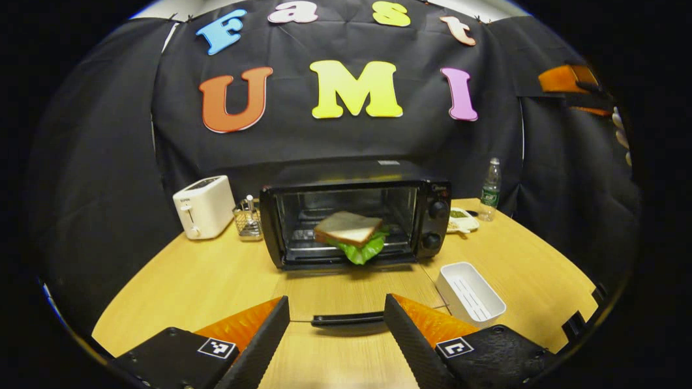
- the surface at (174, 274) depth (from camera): 31.0cm
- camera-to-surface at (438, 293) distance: 28.8cm
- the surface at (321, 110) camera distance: 65.1cm
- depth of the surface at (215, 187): 49.3cm
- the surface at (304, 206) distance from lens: 53.6cm
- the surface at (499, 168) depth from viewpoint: 46.6cm
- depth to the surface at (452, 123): 70.2cm
